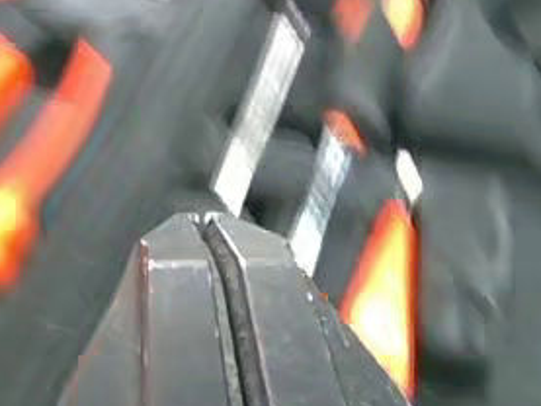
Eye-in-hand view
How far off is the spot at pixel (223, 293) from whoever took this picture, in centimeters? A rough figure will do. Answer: around 7 centimeters
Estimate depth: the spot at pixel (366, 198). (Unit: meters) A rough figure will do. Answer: around 0.20 meters
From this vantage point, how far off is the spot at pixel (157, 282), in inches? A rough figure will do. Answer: around 3 inches
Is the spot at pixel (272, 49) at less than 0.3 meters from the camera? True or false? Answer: true
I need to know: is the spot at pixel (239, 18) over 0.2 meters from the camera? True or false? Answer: true
